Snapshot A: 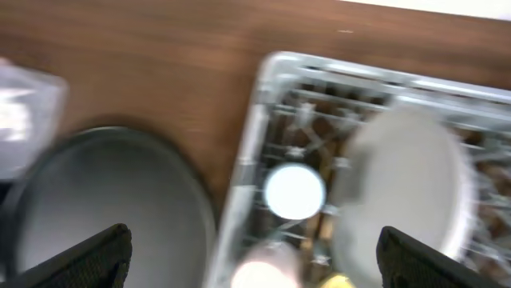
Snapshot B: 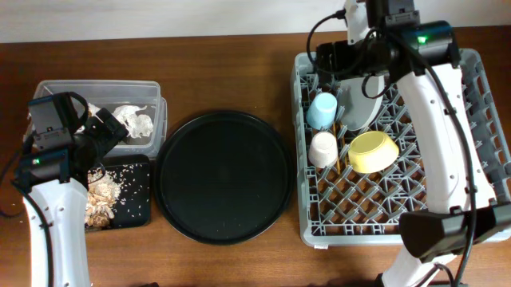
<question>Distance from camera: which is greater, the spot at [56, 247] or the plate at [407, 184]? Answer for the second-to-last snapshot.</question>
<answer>spot at [56, 247]</answer>
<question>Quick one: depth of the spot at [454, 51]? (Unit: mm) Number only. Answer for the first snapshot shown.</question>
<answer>373</answer>
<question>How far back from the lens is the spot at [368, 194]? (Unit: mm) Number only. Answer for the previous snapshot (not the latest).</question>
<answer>295</answer>
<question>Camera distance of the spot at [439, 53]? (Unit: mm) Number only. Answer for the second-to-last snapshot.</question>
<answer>376</answer>
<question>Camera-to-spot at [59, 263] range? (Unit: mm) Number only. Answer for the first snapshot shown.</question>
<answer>64</answer>
